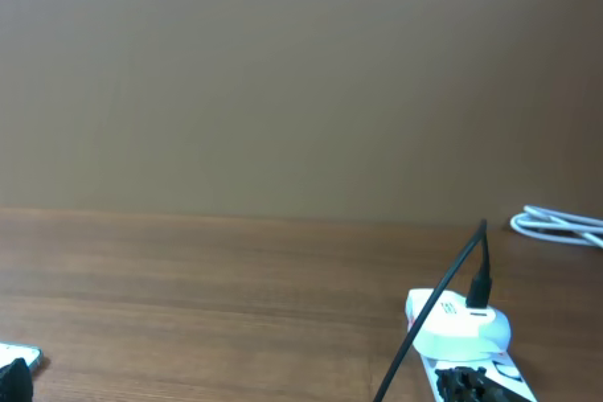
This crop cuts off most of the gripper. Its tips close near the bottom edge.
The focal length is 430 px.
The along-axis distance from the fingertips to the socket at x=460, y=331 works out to 19 centimetres.
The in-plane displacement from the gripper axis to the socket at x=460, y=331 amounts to 16 centimetres to the right and 13 centimetres down.
